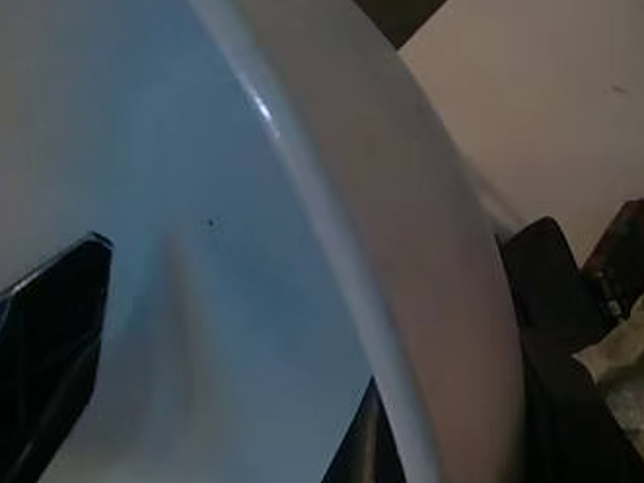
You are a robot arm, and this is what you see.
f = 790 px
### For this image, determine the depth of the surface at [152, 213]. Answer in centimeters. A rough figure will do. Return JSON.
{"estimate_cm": 15}

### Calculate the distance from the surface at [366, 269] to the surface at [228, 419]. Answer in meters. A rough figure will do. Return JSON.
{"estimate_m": 0.11}

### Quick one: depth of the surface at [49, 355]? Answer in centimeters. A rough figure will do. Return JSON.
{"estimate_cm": 15}

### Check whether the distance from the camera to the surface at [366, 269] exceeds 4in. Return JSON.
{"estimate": false}

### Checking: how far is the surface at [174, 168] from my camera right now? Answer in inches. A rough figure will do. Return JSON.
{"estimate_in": 6}

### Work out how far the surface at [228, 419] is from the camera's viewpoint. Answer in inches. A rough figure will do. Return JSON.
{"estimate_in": 6}

